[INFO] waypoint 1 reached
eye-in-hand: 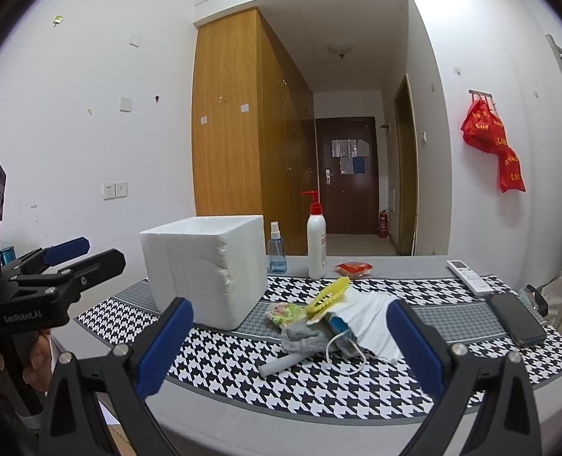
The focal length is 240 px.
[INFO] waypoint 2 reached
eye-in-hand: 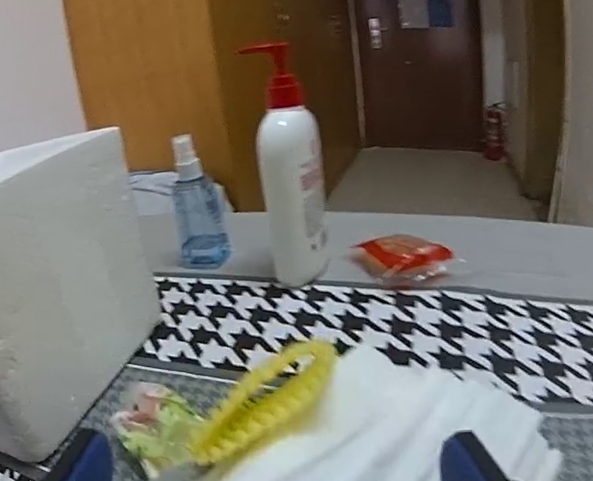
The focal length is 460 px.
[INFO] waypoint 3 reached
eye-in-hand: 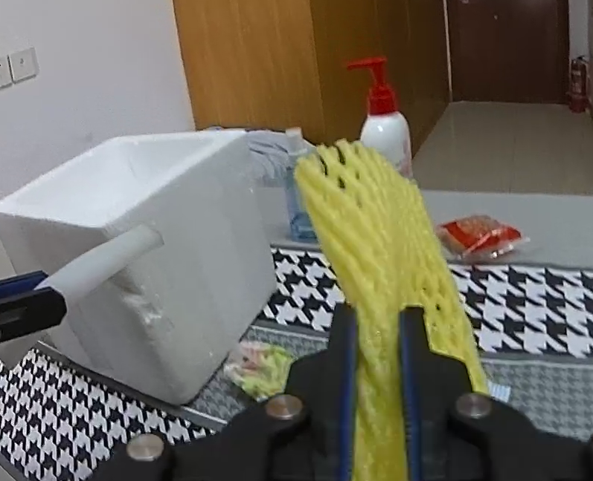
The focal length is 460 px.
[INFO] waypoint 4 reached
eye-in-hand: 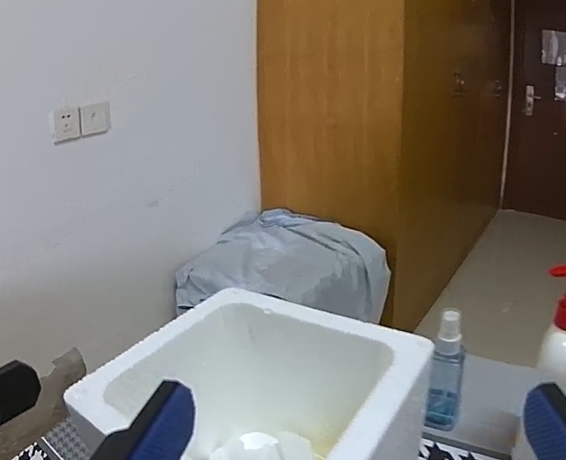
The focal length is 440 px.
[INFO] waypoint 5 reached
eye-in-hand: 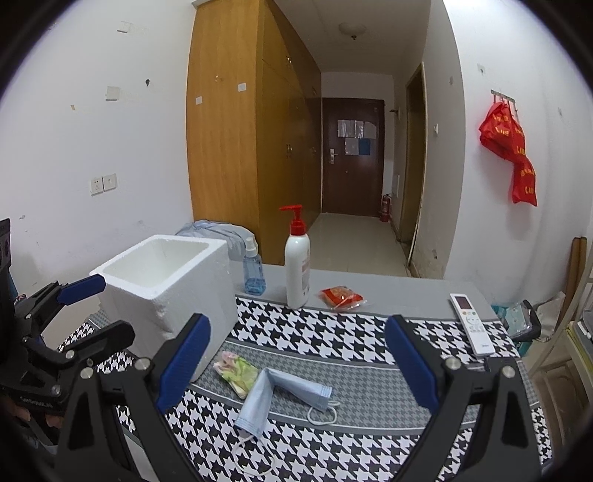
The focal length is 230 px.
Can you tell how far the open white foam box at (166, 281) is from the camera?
23.4 centimeters
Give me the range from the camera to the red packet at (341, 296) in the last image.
43.6 centimeters
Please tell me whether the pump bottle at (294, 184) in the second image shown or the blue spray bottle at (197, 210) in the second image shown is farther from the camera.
the blue spray bottle
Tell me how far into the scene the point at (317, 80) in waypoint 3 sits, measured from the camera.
148.0 centimeters
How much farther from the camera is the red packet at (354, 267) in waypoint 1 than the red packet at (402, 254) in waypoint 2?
15.0 centimeters
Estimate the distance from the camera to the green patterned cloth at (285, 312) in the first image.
34.3 centimeters
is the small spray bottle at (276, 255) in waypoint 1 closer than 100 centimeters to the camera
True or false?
true
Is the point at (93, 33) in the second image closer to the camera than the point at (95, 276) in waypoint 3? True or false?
false
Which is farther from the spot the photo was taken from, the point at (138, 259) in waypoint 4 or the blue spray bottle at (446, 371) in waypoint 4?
the point at (138, 259) in waypoint 4
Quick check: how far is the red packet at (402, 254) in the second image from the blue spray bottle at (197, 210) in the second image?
18.9 centimeters
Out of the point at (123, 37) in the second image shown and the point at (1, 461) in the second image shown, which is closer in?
the point at (1, 461) in the second image shown
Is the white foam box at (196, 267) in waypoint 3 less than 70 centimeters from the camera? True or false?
true
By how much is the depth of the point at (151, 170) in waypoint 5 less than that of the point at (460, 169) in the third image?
125.6 centimeters
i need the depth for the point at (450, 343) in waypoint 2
29.5 centimeters
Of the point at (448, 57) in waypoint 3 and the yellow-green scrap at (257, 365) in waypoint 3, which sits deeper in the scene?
the point at (448, 57) in waypoint 3
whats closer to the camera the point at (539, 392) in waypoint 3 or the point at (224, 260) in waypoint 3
the point at (539, 392) in waypoint 3
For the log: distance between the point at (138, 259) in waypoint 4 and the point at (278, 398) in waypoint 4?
106.7 centimeters
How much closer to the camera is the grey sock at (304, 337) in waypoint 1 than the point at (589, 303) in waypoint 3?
5.1 centimeters
